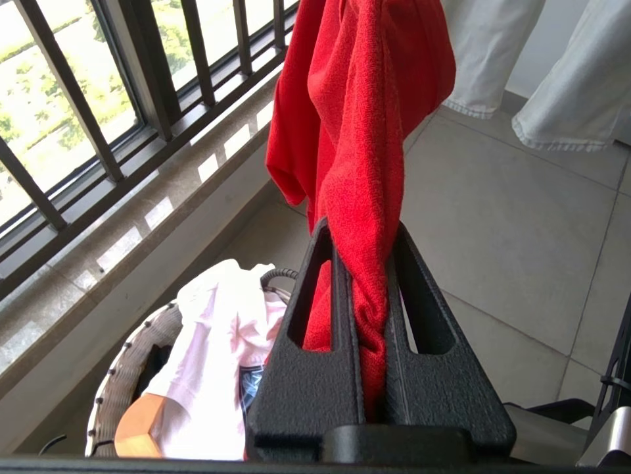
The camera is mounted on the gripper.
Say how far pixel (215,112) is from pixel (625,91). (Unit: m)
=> Somewhere around 0.746 m.
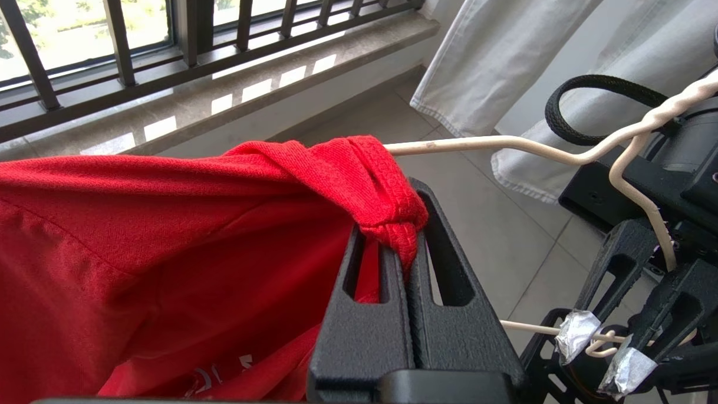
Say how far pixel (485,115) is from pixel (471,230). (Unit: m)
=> Somewhere around 0.579 m.
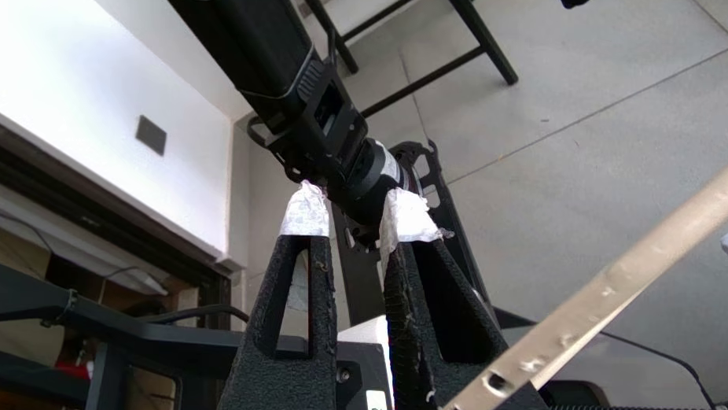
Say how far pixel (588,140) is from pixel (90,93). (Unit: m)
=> Somewhere around 1.132 m.
